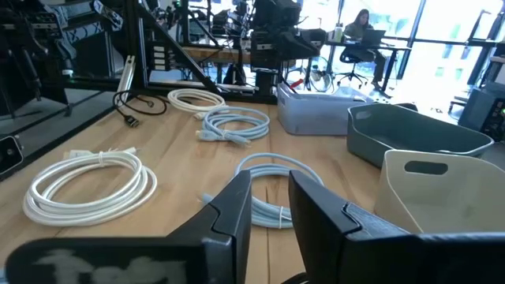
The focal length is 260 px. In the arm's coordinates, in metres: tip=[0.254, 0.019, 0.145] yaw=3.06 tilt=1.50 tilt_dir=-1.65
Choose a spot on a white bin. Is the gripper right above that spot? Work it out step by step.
White bin: at (440, 196)
Where the gripper would land: below the picture
Gap right in the picture: about 0.253 m
Gap up in the picture: about 0.194 m
Picture right, in the arm's axes = (cos(yaw), sin(yaw)) = (cos(3.06), sin(3.06)) = (-0.997, 0.082)
Picture up, in the arm's axes = (-sin(yaw), cos(yaw)) = (-0.082, -0.997)
Move = gap right * picture right + gap up * picture up = 0.253 * (-0.997, 0.082) + 0.194 * (-0.082, -0.997) = (-0.268, -0.173) m
New position = tip + move = (0.254, 0.019) + (-0.268, -0.173) = (-0.014, -0.154) m
Distance to move = sqrt((-0.268)^2 + (-0.173)^2) = 0.319 m
Lined up (within 0.02 m)? 0.319 >= 0.02, so no
